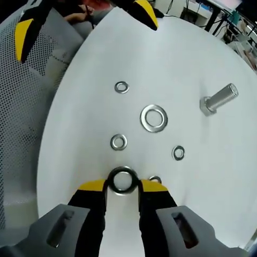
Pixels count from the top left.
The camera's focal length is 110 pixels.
| sensor-to-surface at (125, 142) distance | 136 mm. |
| sensor-to-surface at (168, 115) distance | 147 mm. |
| sensor-to-surface at (96, 115) distance | 141 mm. |
| sensor-to-large washer located at (144, 119) distance | 143 mm. |
| sensor-to-surface at (48, 131) distance | 132 mm. |
